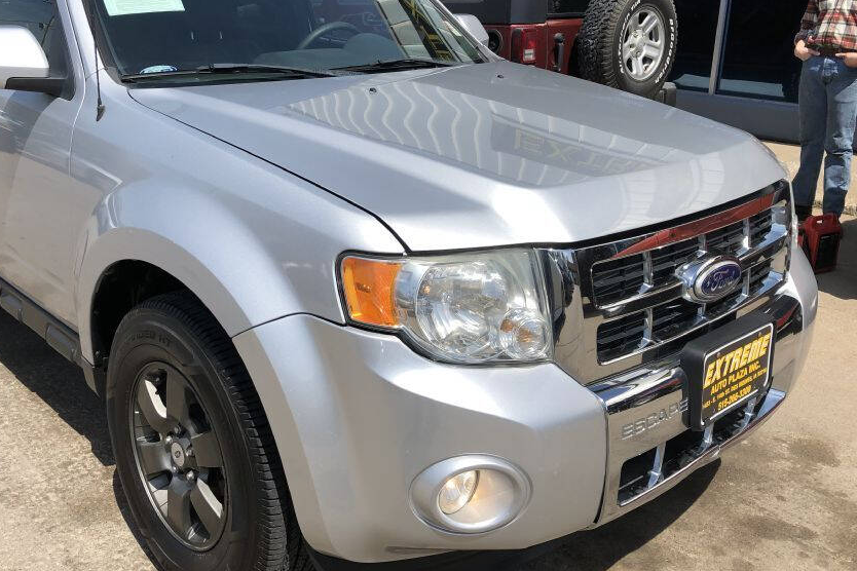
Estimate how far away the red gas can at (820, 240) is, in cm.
521.1
